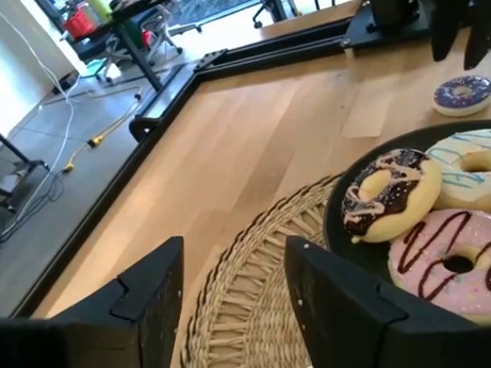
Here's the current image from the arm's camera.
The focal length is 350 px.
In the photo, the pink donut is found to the right of the gripper.
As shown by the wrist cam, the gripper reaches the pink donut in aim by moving down.
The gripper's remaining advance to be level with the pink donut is eight centimetres.
